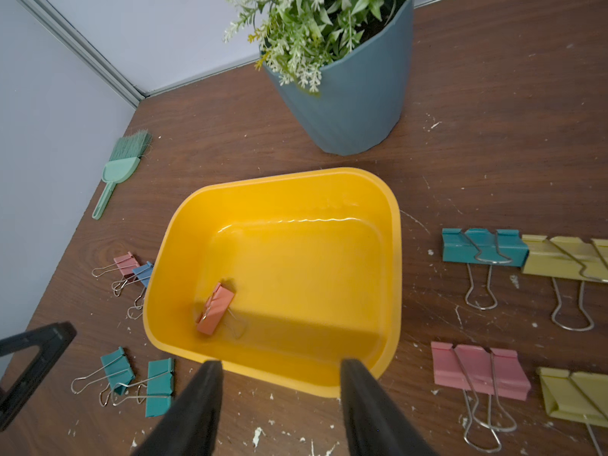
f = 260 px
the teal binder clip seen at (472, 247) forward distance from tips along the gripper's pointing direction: 11.4 centimeters
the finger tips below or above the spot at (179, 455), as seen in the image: Above
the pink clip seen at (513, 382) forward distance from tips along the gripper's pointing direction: 4.2 centimeters
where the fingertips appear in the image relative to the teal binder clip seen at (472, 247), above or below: Below
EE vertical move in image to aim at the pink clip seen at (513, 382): Down
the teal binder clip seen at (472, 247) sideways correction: Right 15.8 centimeters
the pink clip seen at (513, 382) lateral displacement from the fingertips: Right 15.1 centimeters
